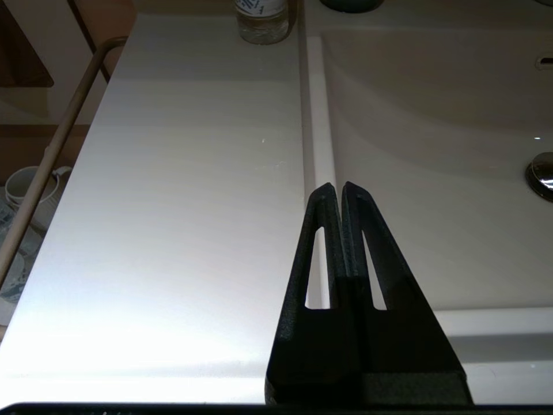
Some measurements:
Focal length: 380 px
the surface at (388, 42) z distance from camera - 412 millimeters.
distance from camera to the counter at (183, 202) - 332 millimeters.
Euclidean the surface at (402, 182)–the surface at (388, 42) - 160 millimeters.
